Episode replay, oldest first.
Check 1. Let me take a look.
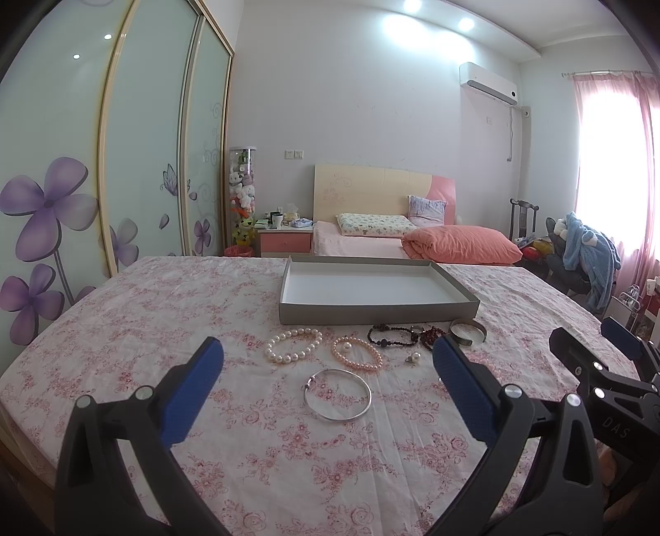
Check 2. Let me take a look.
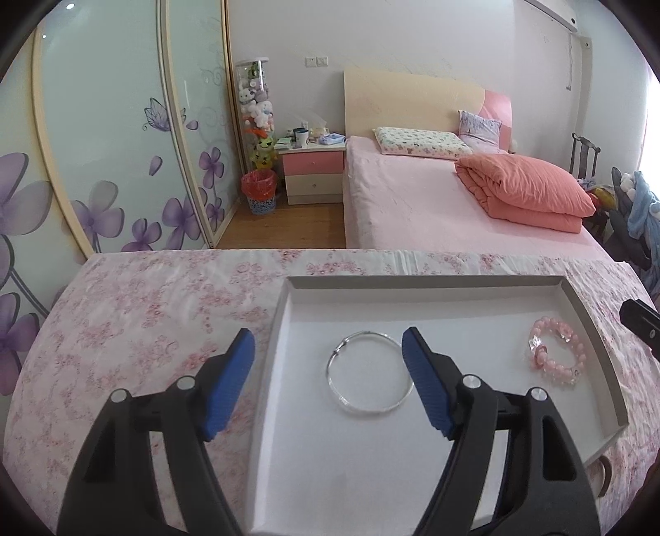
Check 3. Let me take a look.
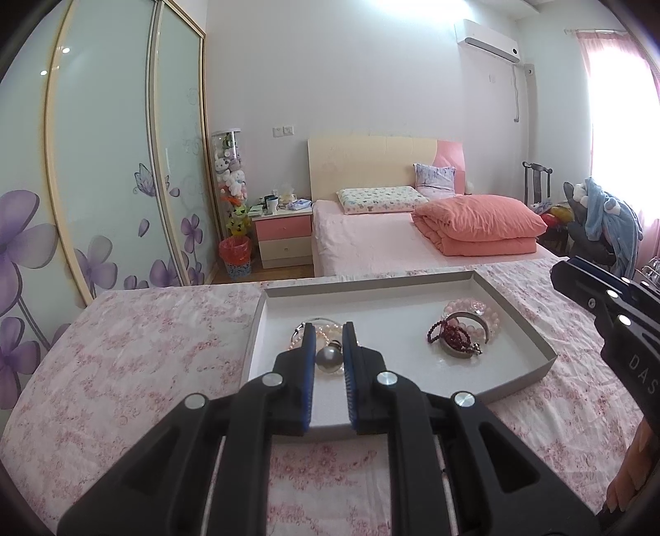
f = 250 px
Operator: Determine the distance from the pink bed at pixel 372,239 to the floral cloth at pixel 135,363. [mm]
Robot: 1267 mm.
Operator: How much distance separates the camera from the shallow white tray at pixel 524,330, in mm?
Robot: 242 mm.
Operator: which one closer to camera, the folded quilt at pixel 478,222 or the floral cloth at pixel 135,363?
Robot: The floral cloth.
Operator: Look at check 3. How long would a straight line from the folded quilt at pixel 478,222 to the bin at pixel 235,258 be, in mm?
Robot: 1671 mm.
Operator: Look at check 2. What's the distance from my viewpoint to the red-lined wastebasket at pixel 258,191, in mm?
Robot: 1713 mm.
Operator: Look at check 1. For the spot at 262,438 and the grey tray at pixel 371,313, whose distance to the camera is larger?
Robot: The grey tray at pixel 371,313.
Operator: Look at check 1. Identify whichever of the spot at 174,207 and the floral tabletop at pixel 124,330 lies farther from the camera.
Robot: The spot at 174,207.
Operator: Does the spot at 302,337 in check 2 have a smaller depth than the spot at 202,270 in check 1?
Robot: Yep.
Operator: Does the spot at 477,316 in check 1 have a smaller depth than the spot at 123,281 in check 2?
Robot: Nope.
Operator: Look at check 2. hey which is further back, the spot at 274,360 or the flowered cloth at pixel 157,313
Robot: The flowered cloth at pixel 157,313.
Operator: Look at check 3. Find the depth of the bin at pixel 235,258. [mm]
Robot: 1876 mm.
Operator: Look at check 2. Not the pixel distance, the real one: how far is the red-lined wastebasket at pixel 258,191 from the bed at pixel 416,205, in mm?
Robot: 1160 mm.
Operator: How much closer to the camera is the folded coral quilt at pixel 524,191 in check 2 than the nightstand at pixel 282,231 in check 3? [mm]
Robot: 1155 mm.
